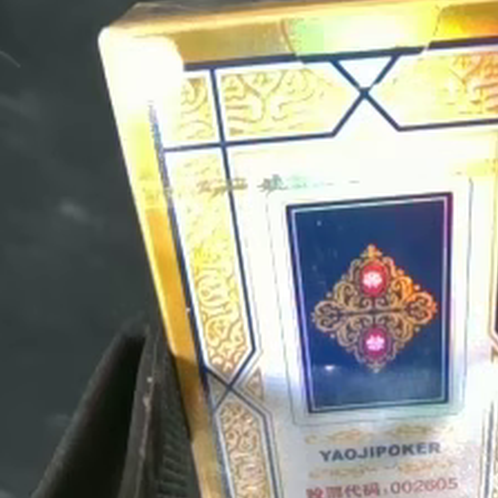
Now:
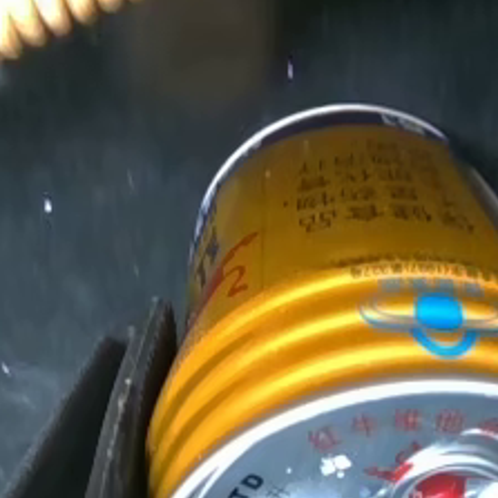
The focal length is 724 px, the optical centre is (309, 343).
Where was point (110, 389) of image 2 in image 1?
on the gripper
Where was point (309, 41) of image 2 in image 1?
out of view
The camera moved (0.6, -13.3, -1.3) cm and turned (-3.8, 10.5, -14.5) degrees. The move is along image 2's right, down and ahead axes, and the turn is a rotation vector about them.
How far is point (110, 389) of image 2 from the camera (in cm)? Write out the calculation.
Same point in image 1: it moves with the camera, so can't triangulate
Estimated depth ~ 10.2 cm
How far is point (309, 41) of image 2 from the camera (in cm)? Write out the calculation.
Same point in image 1: out of view, so can't triangulate
Estimated depth ~ 13.1 cm
